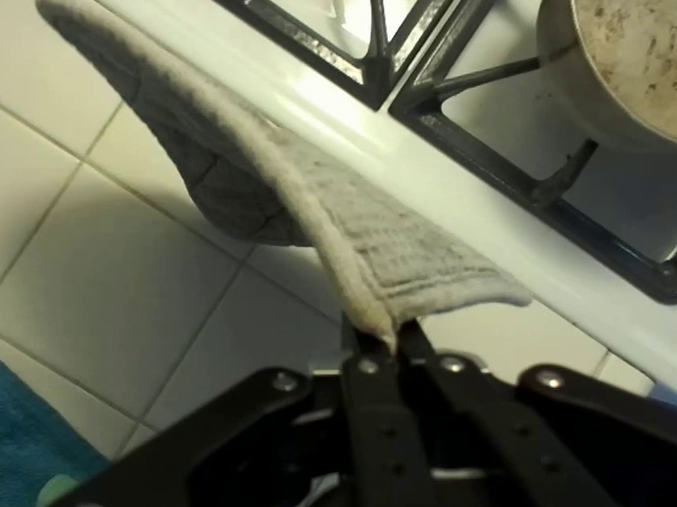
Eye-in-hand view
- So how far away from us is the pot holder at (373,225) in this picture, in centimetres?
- I'd say 15.3 centimetres.
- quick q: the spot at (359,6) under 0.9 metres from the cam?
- Yes
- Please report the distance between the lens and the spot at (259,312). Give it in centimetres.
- It's about 35.0 centimetres away.
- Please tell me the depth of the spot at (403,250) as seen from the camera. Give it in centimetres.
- The spot at (403,250) sits about 15.6 centimetres away.
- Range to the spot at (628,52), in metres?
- Depth: 0.373 metres.
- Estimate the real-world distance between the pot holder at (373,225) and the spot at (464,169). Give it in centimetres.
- Approximately 25.1 centimetres.
